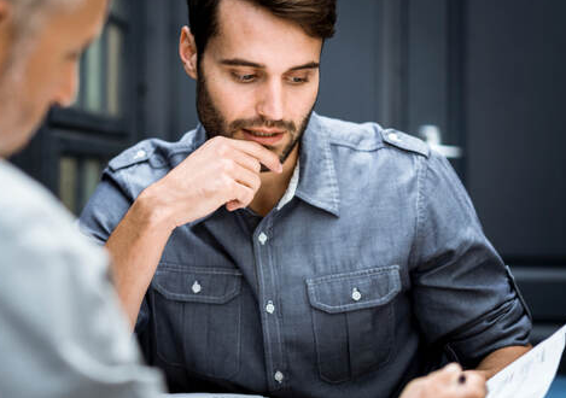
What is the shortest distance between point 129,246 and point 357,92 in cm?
159

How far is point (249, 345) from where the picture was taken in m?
1.34

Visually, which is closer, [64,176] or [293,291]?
[293,291]

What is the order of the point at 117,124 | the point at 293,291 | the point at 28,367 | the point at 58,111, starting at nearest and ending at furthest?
1. the point at 28,367
2. the point at 293,291
3. the point at 58,111
4. the point at 117,124

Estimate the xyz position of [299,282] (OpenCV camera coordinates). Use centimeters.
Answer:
(3, 14, 134)

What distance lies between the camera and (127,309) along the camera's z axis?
126cm

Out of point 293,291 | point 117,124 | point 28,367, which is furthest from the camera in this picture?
point 117,124

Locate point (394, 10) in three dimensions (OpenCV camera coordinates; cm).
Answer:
(38, -65, 269)

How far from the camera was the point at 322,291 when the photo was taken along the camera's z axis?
1.34m

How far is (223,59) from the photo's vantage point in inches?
55.6

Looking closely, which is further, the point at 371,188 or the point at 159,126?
the point at 159,126

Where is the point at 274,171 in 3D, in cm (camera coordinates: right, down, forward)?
(-2, -5, 140)

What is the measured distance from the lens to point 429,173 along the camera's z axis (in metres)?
1.43

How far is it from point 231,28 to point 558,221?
1.58 m

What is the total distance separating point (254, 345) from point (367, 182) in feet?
1.18

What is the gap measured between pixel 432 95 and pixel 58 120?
1.27 metres

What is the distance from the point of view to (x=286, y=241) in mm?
1367

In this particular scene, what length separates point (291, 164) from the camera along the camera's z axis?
1.47m

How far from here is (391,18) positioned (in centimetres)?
269

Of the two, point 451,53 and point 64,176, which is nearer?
point 64,176

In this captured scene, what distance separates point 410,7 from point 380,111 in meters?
0.37

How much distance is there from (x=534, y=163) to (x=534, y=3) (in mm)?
529

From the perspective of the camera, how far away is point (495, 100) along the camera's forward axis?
2603 millimetres
